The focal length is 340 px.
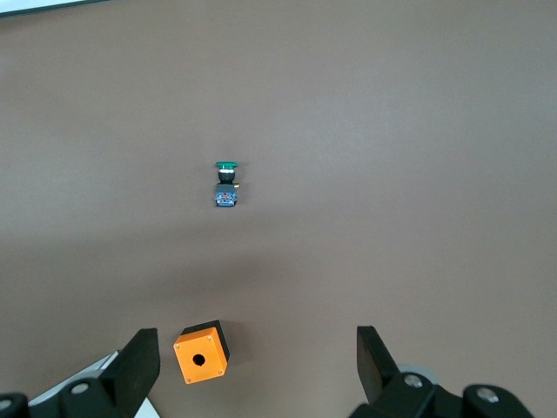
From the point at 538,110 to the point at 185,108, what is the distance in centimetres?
62.3

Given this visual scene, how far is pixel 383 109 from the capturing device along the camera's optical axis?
0.59 m

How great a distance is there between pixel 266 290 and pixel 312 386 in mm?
216

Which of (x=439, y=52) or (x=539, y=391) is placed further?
(x=539, y=391)

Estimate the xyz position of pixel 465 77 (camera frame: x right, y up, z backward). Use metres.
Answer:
(0.322, 0.231, -0.583)

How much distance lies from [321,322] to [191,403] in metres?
0.31

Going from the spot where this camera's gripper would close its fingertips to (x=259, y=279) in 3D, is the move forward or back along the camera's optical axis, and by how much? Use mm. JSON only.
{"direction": "forward", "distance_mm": 475}

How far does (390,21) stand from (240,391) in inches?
29.25

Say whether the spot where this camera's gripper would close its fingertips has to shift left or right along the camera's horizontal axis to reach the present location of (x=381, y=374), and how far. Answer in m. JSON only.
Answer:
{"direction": "right", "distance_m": 0.045}

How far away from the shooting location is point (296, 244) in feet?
2.06

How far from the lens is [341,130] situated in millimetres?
600

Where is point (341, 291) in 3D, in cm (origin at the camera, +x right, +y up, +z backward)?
(11.5, -15.3, -63.7)

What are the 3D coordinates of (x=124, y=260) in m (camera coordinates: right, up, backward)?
(-0.298, -0.096, -0.641)

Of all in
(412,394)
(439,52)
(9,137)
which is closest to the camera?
(412,394)

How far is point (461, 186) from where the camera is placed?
0.61 meters

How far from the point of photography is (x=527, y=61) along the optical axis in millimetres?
577

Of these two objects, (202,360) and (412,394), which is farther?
(202,360)

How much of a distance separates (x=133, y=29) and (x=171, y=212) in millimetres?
330

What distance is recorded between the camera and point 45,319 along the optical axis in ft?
2.16

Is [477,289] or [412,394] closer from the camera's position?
[412,394]

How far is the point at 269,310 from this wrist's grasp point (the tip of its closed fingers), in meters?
0.50

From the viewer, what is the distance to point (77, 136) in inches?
24.23

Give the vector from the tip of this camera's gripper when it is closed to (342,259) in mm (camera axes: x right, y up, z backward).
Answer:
(126, -31, -465)

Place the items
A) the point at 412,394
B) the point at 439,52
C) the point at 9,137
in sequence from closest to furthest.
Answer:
the point at 412,394 → the point at 439,52 → the point at 9,137

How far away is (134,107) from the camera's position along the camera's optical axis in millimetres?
606

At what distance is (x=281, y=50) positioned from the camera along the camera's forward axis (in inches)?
23.08

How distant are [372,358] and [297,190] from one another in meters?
0.50
